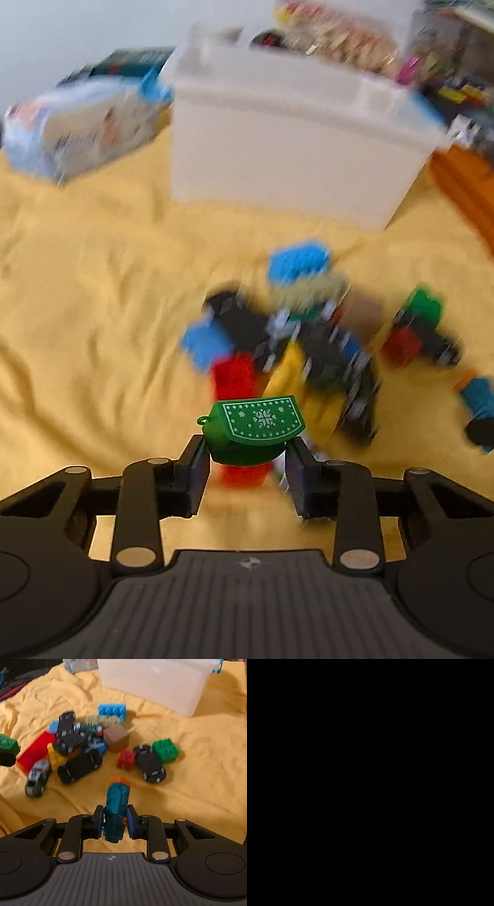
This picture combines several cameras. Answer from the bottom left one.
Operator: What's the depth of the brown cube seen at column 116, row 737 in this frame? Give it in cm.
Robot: 22.7 cm
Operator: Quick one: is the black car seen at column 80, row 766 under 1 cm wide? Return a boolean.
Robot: false
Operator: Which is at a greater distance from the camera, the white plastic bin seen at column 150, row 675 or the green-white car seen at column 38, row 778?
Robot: the white plastic bin
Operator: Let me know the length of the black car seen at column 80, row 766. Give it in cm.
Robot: 6.6 cm
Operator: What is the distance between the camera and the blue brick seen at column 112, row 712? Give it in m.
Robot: 0.268 m
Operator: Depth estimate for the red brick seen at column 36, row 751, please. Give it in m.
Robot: 0.232 m
